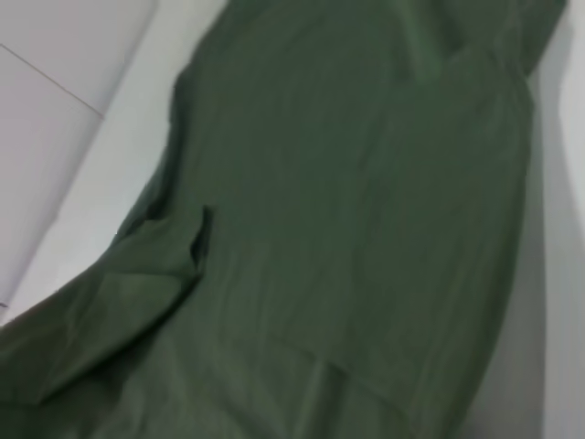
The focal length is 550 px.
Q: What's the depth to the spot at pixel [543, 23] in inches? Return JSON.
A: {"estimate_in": 12.6}
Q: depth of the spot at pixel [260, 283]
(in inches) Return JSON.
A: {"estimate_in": 15.8}
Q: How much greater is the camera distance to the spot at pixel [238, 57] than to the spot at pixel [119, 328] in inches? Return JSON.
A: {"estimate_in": 7.1}
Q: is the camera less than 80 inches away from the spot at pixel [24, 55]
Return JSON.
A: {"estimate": true}
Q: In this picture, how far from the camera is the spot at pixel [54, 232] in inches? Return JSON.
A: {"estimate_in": 34.5}
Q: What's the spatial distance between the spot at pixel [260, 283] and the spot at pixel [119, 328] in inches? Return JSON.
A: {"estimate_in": 6.4}
